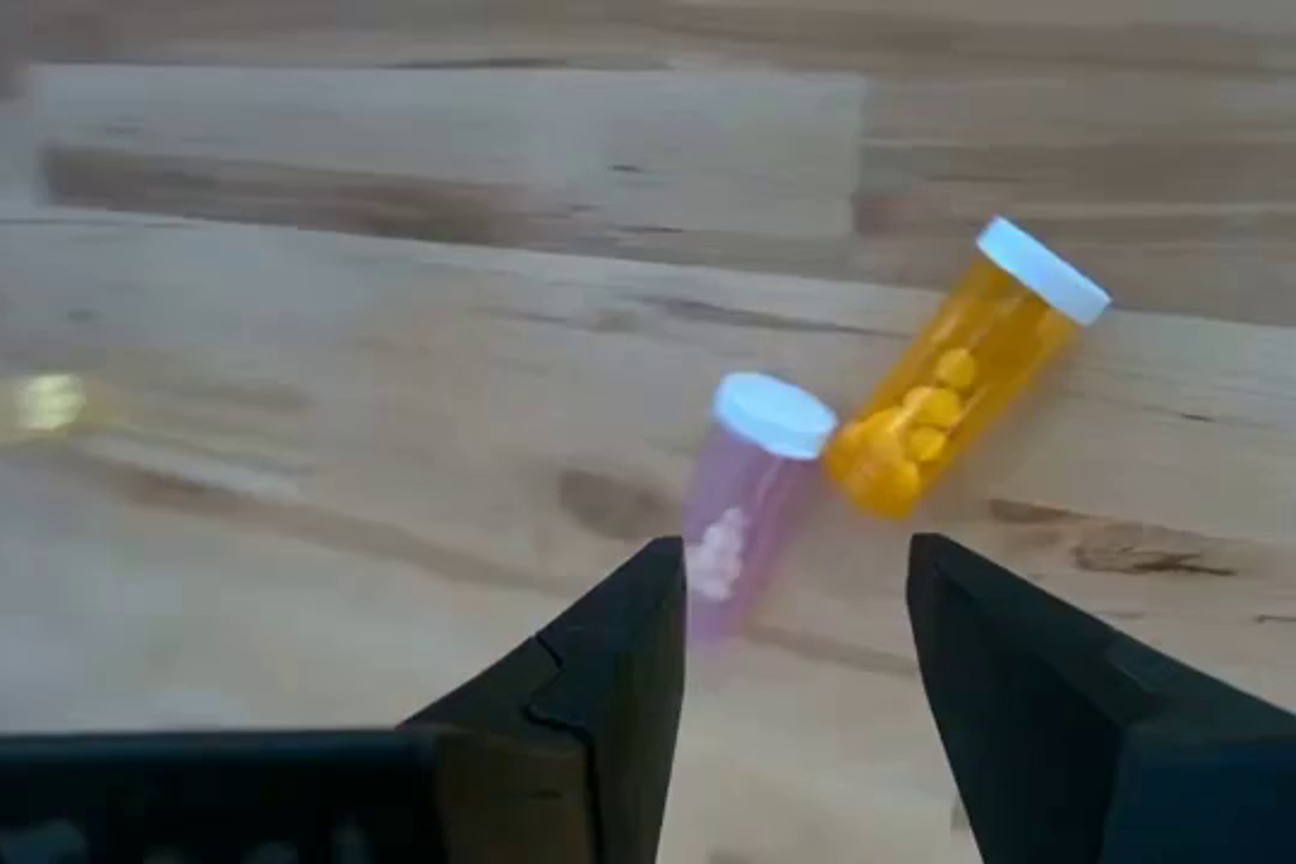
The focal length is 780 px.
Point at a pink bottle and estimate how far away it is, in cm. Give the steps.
Location: (745, 490)
Opposite edges: (685, 497), (789, 525)
Size in pixels = √((789 - 685)² + (525 - 497)²) = 108 px
Physical size ≈ 2.8 cm
Depth = focal length · physical size / size in pixels = 780 · 2.8 / 108 = 20.2 cm
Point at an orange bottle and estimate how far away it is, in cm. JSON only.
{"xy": [961, 373], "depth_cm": 16.1}
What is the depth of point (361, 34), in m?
0.21
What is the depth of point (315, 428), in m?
0.24
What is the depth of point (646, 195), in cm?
18.9
